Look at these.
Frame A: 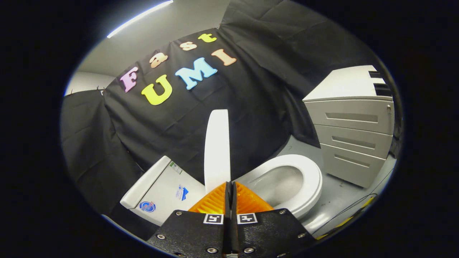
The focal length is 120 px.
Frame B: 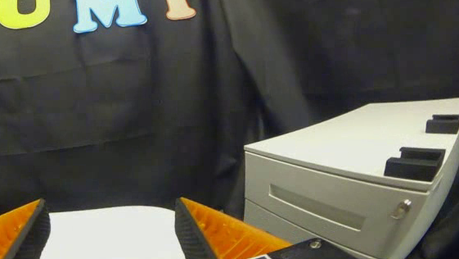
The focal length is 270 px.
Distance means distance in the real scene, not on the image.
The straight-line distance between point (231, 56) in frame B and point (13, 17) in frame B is 1.103 metres.
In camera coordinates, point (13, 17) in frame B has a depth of 0.829 metres.
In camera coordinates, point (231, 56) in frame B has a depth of 1.288 metres.
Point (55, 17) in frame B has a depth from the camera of 0.937 metres.
